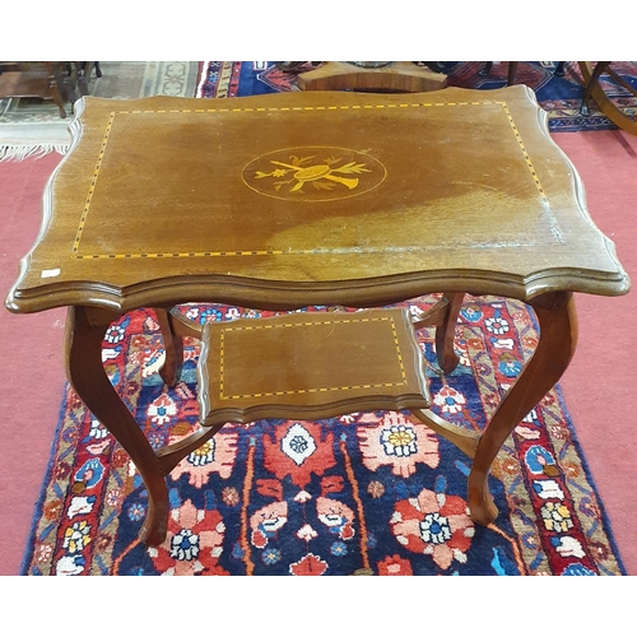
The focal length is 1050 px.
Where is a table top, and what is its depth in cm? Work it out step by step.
Location: (312, 203)
Endpoints: (47, 208), (582, 198)
Size in the image = √((582 − 47)² + (208 − 198)²) = 535 px
True size ≈ 76.0 cm
Depth = focal length × true size / size in the image = 1050 × 76.0 / 535 = 149.2 cm
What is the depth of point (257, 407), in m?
1.68
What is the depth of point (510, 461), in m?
1.88
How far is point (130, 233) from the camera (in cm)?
143.8
